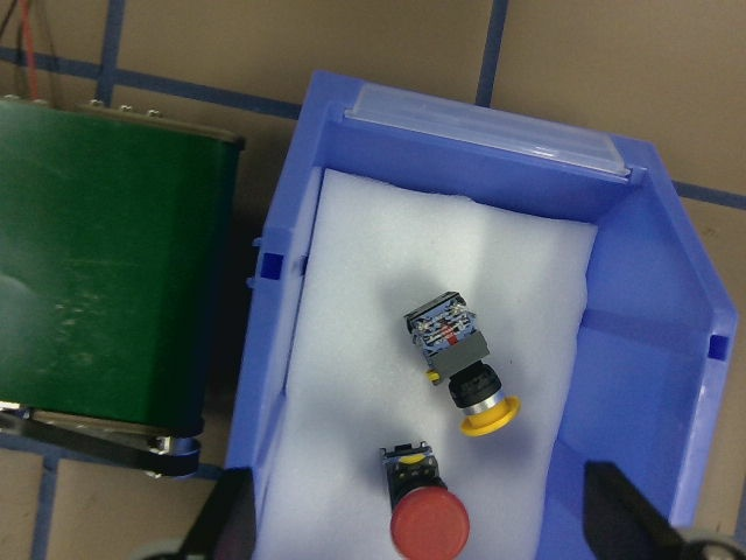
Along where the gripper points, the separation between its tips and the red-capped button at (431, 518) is 90 millimeters.
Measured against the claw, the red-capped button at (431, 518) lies right.
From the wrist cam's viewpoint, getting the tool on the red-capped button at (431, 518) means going down.
